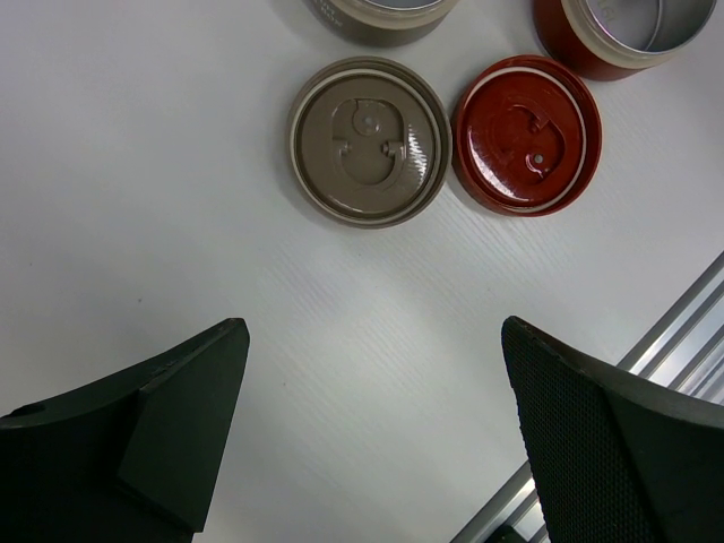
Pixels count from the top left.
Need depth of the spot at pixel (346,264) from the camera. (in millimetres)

Roughly 321 millimetres

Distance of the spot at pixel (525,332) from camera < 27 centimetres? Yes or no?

Yes

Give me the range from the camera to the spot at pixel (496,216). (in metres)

Roughly 0.340 metres

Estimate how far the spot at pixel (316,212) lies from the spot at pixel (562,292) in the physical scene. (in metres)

Roughly 0.207 metres

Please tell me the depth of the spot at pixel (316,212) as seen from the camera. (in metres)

Roughly 0.314 metres

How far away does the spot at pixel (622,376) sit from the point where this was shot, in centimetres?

Roughly 9.3 centimetres

